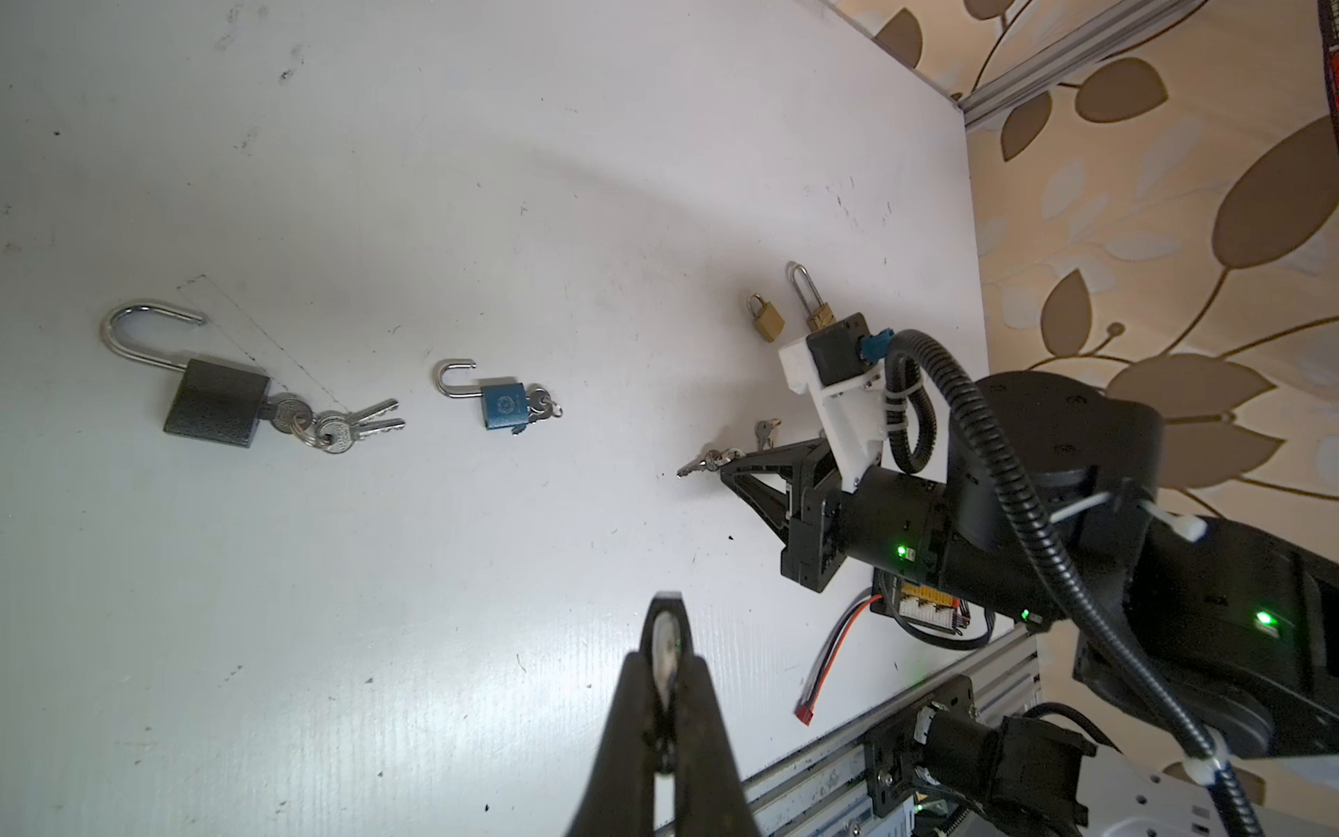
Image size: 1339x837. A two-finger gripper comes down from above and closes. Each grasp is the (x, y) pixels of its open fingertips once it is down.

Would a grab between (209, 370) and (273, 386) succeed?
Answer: No

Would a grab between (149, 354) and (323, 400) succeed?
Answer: Yes

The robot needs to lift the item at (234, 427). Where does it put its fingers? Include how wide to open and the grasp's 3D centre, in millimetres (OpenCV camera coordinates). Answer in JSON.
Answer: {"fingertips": [[145, 392], [307, 423]], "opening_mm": 57, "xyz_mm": [-203, -4, 216]}

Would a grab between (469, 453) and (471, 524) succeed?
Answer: No

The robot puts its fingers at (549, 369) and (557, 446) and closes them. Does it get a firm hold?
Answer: No

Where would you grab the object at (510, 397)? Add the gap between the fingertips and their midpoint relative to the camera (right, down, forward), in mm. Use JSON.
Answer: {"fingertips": [[513, 368], [517, 448]], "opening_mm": 47, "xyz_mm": [-95, -5, 288]}

